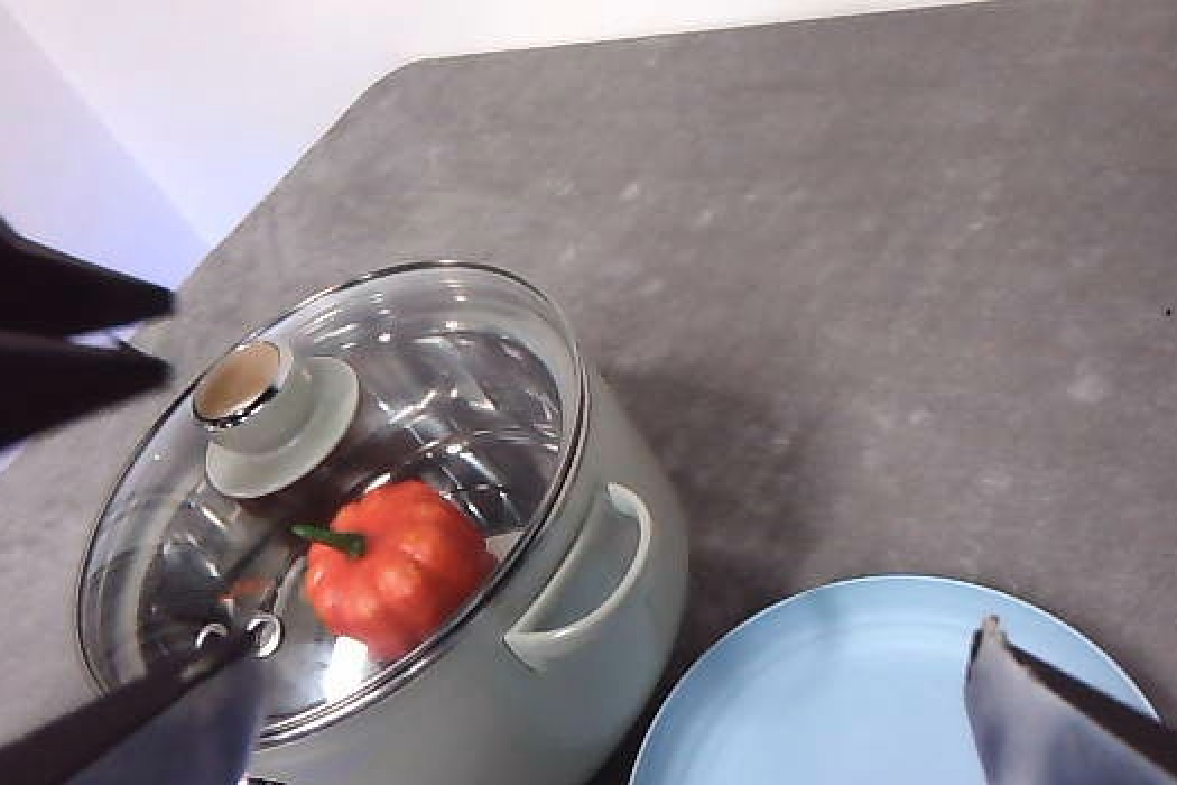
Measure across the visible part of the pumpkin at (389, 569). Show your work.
Actual size ≈ 7.4 cm
Opposite edges: (329, 630), (454, 504)
Size in pixels = √((454 − 329)² + (630 − 504)²) = 177 px
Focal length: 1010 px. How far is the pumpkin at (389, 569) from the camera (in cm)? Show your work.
Distance = focal length × actual size / size in pixels = 1010 × 7.4 / 177 = 42.2 cm
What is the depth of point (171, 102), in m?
1.33
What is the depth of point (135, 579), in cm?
43.7
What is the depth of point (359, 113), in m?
1.01
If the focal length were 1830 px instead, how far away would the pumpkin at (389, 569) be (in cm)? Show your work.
Distance = focal length × actual size / size in pixels = 1830 × 7.4 / 177 = 76.5 cm
